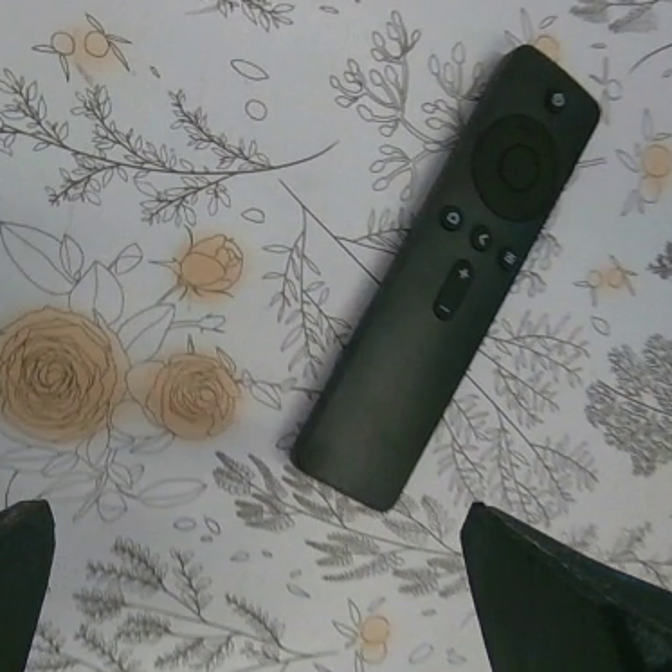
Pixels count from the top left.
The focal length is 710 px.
Input: Tell me the sideways offset of the remote control at (381, 406) relative to the end effector.
Output: 1.5 in right
Input: After a 6 in push forward along its pointing axis, is the end effector still shy of the remote control at (381, 406)? Return a boolean.
Output: false
